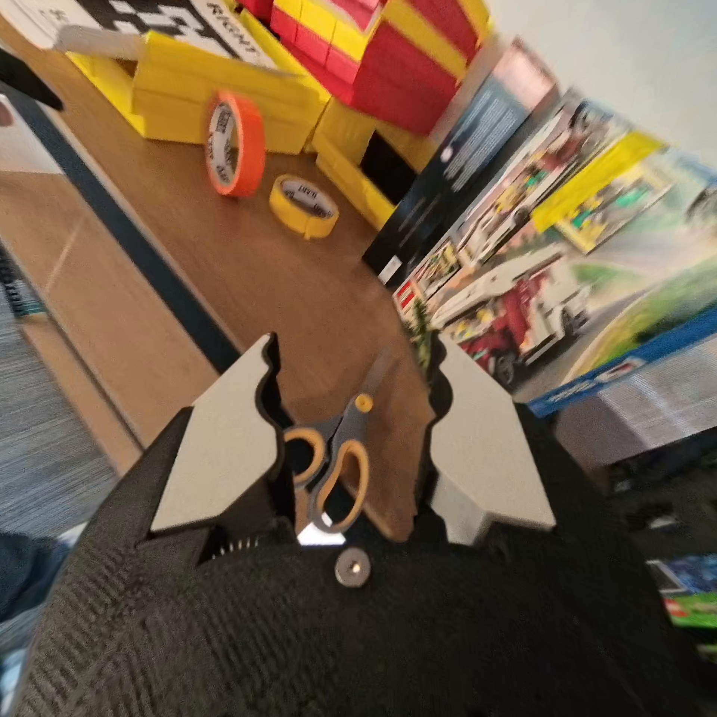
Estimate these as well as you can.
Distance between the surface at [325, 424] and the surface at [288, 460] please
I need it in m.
0.051 metres.
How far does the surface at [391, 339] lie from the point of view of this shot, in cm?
37.6 centimetres.
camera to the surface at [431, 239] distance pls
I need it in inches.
14.8 inches.
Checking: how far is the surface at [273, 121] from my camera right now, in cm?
44.2 centimetres.
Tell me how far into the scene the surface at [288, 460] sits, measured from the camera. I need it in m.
0.263 metres.
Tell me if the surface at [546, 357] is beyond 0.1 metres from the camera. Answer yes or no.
Yes.
